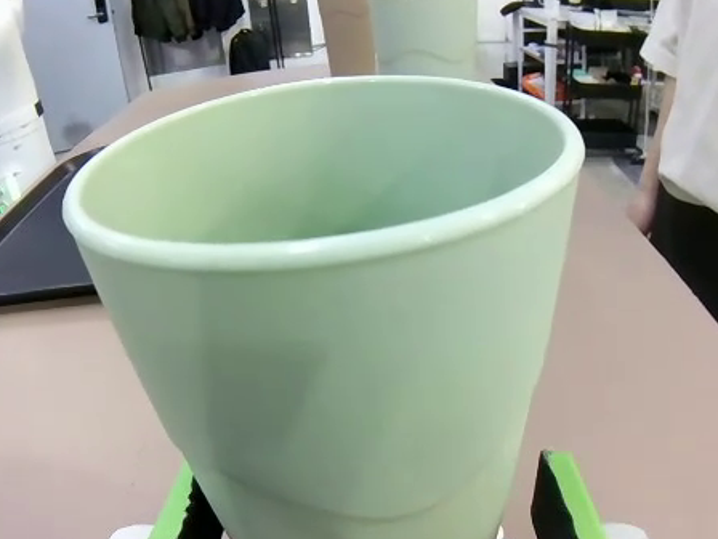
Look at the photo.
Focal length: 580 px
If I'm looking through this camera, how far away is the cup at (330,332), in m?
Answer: 0.059m.
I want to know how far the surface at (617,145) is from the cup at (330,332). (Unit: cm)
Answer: 315.4cm.
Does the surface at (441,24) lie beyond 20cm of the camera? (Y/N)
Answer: Y.
